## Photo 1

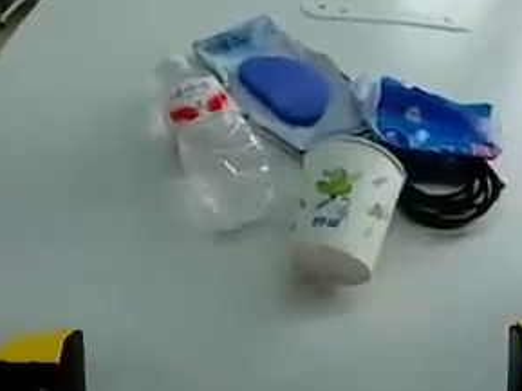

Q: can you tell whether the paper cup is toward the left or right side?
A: right
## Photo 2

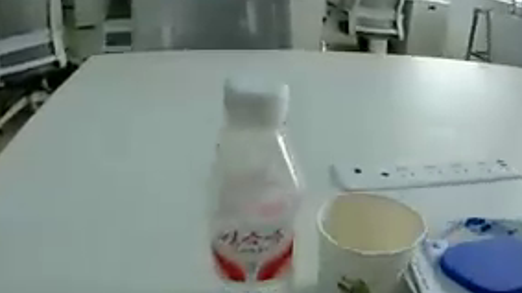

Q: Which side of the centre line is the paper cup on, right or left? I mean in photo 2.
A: right
